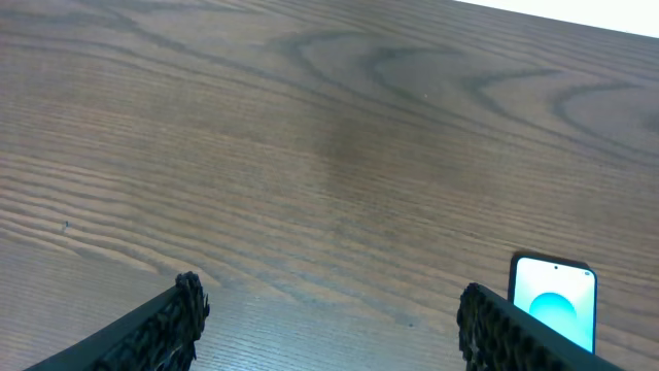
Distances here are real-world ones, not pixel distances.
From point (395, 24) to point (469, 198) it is 20.5 cm.
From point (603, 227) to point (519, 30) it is 22.5 cm.
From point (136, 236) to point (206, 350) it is 12.3 cm.
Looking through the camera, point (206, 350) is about 29.1 cm away.
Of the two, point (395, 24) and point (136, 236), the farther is point (395, 24).
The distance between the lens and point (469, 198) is 32.6 cm.
